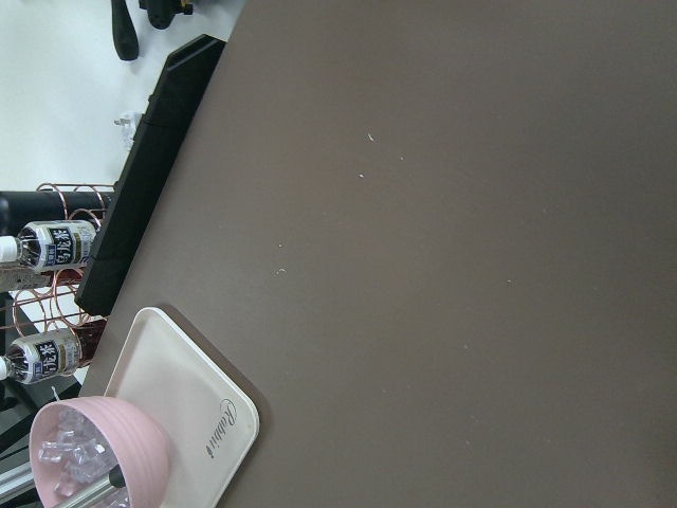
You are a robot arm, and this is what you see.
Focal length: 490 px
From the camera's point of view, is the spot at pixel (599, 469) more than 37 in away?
No.
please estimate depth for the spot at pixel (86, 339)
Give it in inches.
27.7 in.
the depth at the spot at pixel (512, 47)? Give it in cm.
38.3 cm.
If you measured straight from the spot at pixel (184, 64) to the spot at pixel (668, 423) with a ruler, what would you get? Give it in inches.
21.1 in.
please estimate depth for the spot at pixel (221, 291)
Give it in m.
0.561 m.
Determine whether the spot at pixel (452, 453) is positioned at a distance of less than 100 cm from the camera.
Yes.
